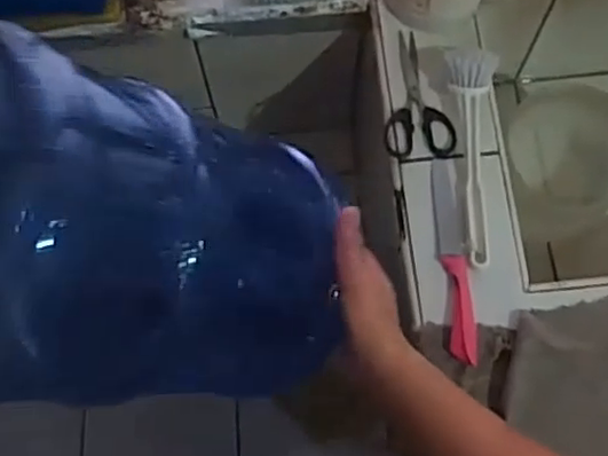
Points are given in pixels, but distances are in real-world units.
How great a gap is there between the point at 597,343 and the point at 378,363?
0.720ft

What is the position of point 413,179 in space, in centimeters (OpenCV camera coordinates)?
(10.8, -4.8, 70.5)

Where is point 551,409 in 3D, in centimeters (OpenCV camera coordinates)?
(21.5, 15.8, 62.6)

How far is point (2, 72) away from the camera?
1.358 ft

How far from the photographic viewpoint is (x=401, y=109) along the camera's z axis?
72.5cm

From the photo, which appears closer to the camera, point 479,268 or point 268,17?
point 479,268

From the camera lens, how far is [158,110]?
19.89 inches

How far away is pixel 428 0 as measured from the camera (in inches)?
28.64

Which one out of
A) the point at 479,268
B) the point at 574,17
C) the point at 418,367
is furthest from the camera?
the point at 574,17

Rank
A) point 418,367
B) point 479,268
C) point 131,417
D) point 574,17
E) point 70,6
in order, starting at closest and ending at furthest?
point 418,367 < point 479,268 < point 70,6 < point 574,17 < point 131,417

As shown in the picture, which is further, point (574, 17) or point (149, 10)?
point (574, 17)

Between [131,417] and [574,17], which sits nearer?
[574,17]

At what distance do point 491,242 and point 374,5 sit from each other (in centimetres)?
28.5

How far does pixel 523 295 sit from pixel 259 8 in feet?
1.321

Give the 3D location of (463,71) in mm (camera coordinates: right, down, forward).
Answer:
(154, -151, 696)

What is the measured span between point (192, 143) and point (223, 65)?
463 millimetres

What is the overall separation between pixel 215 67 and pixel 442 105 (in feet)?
1.137

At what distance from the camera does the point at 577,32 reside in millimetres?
884

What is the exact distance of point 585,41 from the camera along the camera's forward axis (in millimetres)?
901

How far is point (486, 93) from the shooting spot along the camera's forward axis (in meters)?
0.707

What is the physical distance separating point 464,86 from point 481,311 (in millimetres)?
218

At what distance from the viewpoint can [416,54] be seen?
745 millimetres

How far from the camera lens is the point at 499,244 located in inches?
26.66
